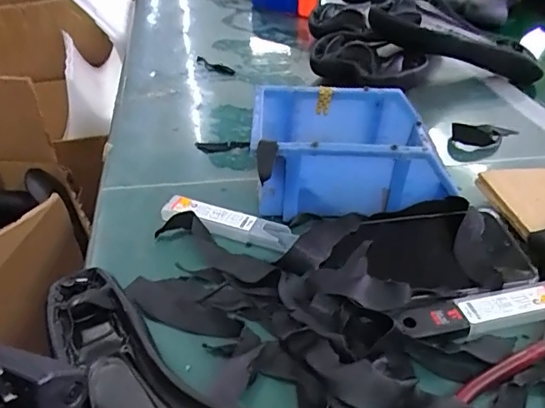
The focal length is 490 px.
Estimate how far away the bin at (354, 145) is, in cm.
44.0
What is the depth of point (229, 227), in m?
0.412
